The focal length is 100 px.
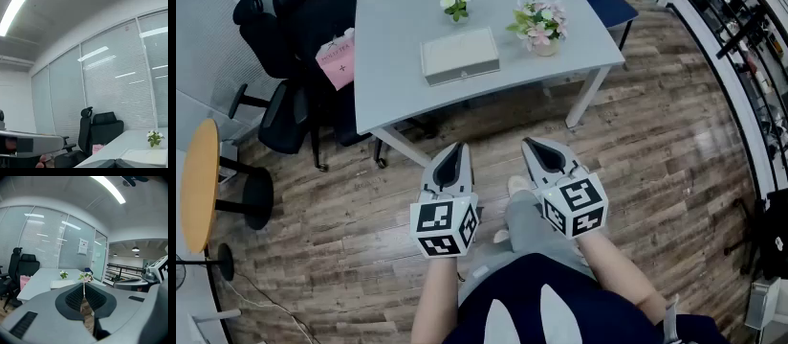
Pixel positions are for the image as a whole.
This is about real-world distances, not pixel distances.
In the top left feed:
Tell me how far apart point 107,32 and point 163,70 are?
1091 mm

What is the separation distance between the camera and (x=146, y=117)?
3.558 ft

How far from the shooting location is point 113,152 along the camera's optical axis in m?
0.623

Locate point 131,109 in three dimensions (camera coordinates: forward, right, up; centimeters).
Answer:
(124.0, 60.8, -32.4)

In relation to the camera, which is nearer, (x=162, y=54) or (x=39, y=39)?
(x=162, y=54)

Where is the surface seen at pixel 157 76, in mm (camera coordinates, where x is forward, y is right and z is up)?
(1088, 887, 134)

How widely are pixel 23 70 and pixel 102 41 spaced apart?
2877mm

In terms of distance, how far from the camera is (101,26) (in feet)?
5.931

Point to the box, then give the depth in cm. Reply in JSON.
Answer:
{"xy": [146, 156], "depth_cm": 35.3}

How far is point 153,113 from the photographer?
1034mm

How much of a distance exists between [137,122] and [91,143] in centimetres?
68.6

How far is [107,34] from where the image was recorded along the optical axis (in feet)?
5.567

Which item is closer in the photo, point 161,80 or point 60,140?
point 60,140

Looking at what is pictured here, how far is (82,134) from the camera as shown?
1.466 m

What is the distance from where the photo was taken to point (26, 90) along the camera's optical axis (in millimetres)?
3318

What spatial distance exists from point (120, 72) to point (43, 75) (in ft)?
7.130

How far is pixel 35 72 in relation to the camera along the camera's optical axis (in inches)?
129.94

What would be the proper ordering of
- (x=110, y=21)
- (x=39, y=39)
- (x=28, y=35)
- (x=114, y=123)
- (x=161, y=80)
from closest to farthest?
(x=161, y=80) → (x=114, y=123) → (x=110, y=21) → (x=28, y=35) → (x=39, y=39)
